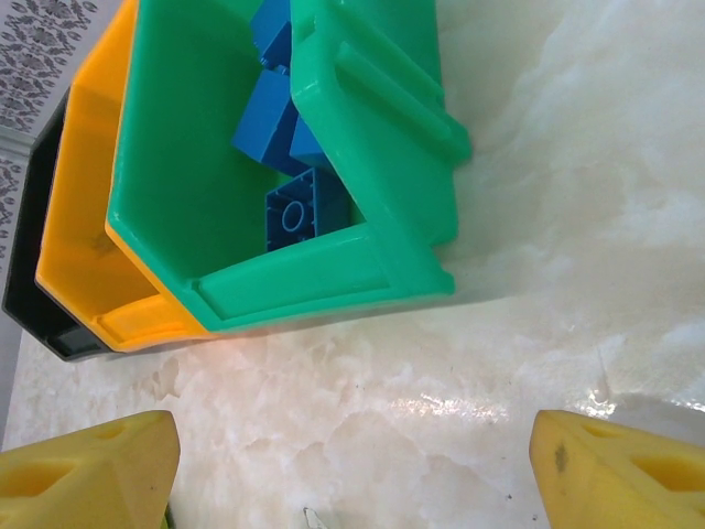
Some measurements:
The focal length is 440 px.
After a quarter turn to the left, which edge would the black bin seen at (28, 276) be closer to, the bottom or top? bottom
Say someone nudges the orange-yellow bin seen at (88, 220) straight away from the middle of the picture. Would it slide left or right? left
